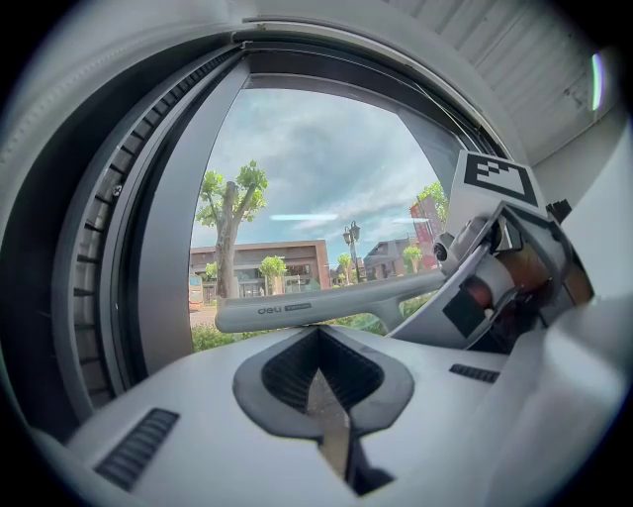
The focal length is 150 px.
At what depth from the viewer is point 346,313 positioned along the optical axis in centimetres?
11.2

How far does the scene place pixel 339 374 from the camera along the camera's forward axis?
0.253 ft

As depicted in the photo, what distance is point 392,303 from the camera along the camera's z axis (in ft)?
0.386

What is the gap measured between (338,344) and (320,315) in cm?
3.1

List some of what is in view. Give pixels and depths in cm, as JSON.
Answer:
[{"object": "blade", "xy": [325, 303], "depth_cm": 11.0}]

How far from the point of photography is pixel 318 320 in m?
0.107

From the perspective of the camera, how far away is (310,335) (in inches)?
3.69

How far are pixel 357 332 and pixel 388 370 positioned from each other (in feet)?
0.133

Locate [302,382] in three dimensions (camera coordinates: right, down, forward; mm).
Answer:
(-9, 87, 81)

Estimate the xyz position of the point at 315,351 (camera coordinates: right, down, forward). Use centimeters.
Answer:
(-0.1, 7.0, 9.6)

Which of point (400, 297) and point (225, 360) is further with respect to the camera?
point (400, 297)

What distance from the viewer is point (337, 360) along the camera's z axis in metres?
0.079

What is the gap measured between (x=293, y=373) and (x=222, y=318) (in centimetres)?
6.4

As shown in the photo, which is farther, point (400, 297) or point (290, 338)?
point (400, 297)

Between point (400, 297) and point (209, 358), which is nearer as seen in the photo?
point (209, 358)

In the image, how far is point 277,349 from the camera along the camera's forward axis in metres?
0.071

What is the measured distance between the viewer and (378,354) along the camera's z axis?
6.1cm

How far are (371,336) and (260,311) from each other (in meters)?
0.077
